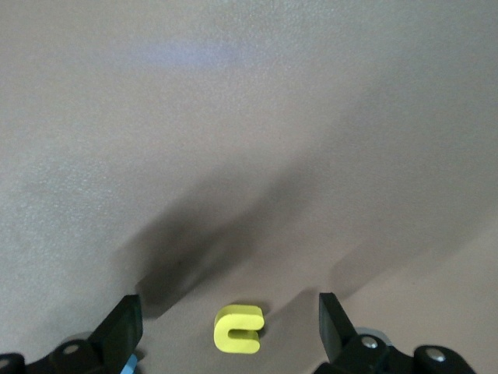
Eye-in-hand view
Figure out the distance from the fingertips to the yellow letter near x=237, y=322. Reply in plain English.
The fingertips are 1.7cm from the yellow letter near x=237, y=322.
